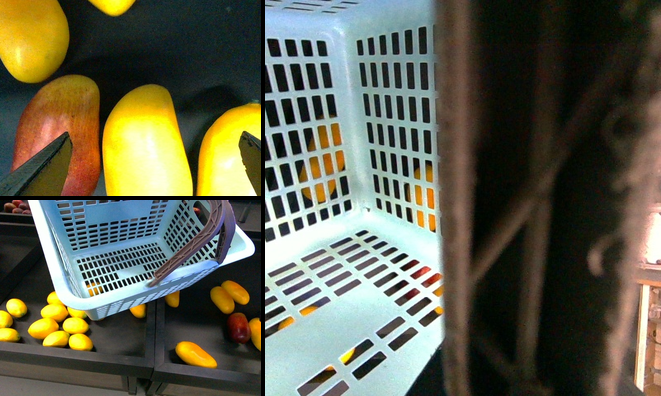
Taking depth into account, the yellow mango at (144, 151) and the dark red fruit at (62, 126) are 0.06 m apart.
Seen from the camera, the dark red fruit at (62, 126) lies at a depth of 0.14 m.
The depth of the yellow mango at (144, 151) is 0.13 m.
